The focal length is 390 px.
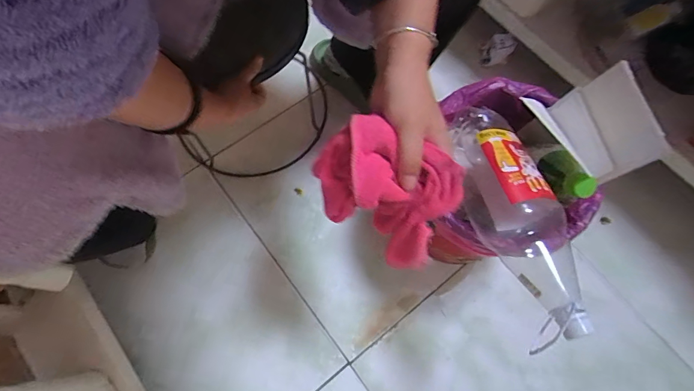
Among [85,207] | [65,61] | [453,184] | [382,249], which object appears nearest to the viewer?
[65,61]

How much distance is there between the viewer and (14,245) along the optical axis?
1.139 ft

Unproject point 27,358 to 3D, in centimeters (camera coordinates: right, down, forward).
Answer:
(-46.9, 23.9, 57.1)

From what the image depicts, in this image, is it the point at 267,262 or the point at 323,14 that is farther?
the point at 267,262

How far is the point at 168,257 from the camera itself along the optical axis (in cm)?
76.3

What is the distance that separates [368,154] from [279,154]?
1.568 feet

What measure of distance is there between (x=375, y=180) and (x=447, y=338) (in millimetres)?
519

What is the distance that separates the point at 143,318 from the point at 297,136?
455 mm

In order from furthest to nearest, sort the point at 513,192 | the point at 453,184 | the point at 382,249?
the point at 382,249, the point at 513,192, the point at 453,184

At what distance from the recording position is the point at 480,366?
2.362ft

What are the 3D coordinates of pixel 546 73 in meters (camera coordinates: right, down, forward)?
(0.439, -0.268, 0.856)

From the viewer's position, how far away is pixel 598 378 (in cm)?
74.5

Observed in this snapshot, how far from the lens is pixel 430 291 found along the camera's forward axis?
0.768 m

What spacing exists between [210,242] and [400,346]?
1.373ft

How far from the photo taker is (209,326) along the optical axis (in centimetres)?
72.3

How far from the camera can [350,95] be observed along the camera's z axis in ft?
2.813

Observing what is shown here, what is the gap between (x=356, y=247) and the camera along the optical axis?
768 mm

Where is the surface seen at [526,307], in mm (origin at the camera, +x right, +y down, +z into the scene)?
(342, 214, 741)

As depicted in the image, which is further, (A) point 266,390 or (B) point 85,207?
(A) point 266,390

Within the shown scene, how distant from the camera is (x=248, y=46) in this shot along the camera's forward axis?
0.582m

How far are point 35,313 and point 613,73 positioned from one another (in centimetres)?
89.9

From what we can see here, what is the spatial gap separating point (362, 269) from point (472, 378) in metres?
0.279

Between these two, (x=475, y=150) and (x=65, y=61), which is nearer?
(x=65, y=61)
